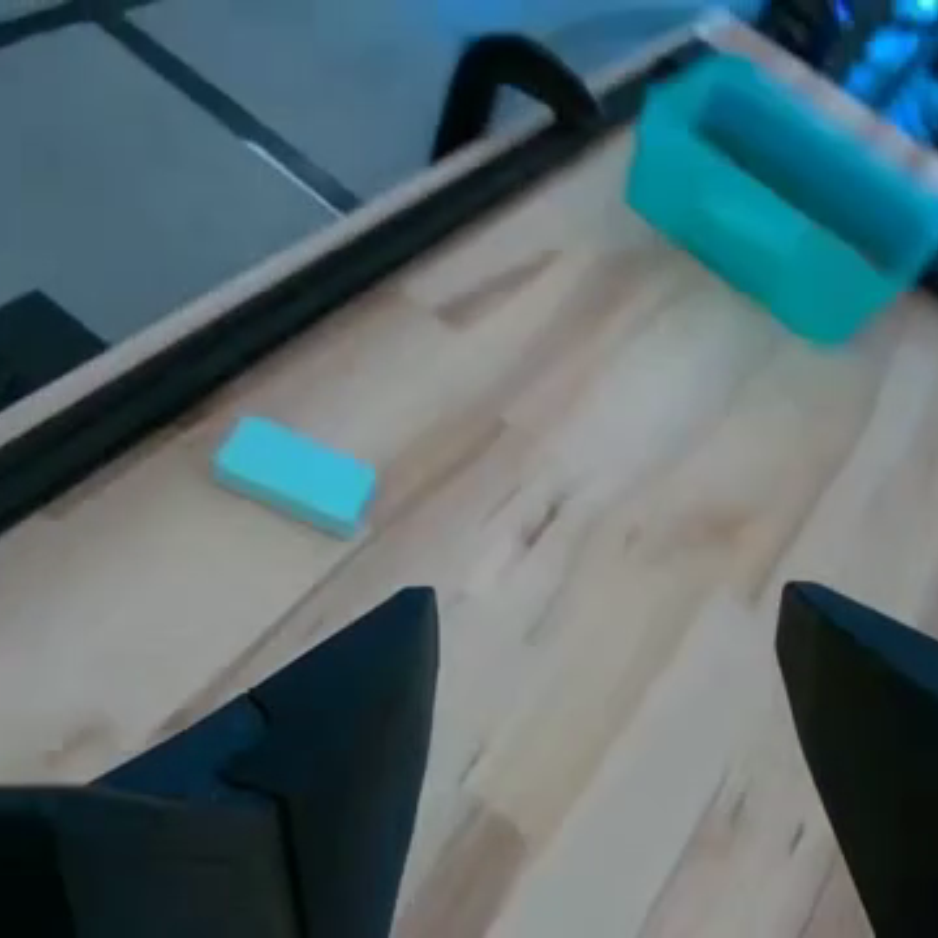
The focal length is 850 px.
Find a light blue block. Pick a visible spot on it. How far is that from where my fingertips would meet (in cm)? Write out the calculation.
Where the fingertips would meet: pixel (607, 626), depth ~ 11.0 cm
Light blue block: pixel (295, 475), depth ~ 34.5 cm
Forward = object depth - fingertip depth = 34.5 - 11.0 = 23.5 cm
Right of the fingertips ~ -10.5 cm
Down from the fingertips ~ -2.0 cm
Distance = sqrt(forward**2 + right**2 + down**2) = sqrt(23.5**2 + (-10.5)**2 + (-2.0)**2) = 25.8 cm
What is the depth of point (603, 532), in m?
0.39
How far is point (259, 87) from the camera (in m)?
1.86
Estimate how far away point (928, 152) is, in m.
0.70
